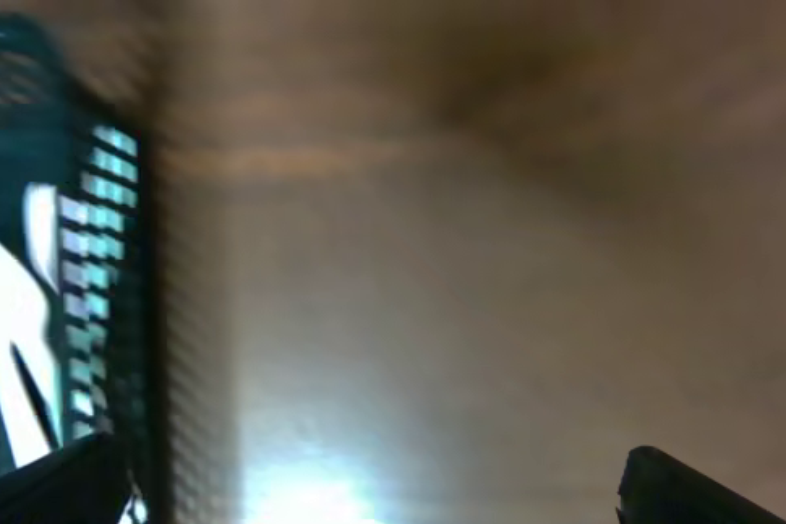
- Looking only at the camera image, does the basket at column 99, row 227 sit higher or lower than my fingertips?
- Higher.
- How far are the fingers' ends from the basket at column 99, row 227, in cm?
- 21.2 cm.
